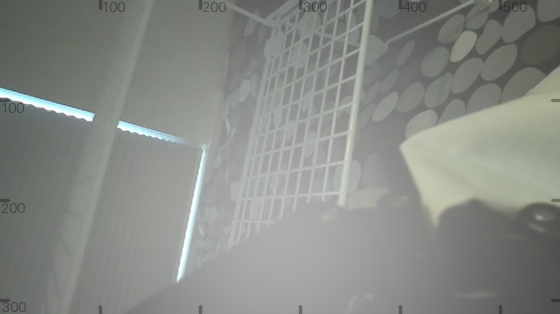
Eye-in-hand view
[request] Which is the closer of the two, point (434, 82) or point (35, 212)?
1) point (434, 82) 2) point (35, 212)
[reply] 1
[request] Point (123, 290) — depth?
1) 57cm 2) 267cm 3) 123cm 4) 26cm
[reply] 3
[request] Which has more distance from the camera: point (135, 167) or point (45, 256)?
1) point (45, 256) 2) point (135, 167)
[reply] 2
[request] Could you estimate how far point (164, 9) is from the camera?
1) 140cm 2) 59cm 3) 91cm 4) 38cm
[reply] 1
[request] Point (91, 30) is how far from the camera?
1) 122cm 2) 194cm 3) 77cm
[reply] 1
